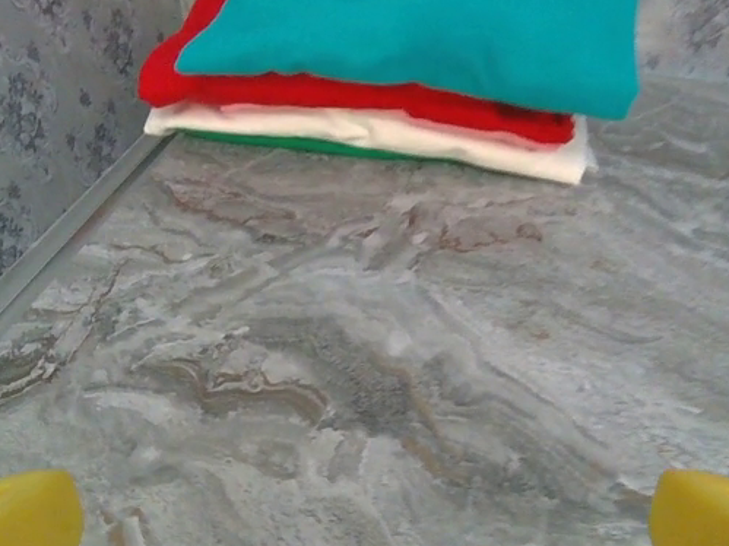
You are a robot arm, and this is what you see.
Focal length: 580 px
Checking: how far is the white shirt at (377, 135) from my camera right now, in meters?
0.35m
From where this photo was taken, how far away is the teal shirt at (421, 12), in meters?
0.29m
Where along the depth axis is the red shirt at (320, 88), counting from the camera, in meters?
0.33m
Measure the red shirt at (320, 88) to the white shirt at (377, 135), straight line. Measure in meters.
0.04m
